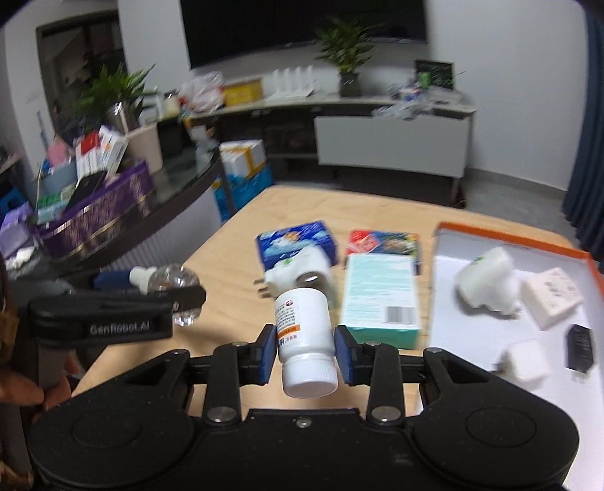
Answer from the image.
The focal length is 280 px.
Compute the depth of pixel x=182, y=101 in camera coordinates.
Depth: 133.1 cm.
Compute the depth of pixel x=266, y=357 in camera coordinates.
Depth: 10.4 cm.
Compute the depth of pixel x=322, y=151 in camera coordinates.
Depth: 111.2 cm.
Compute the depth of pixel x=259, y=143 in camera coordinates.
Depth: 124.5 cm.
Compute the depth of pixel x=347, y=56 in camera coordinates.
Depth: 98.3 cm.
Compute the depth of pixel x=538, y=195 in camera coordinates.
Depth: 119.0 cm.
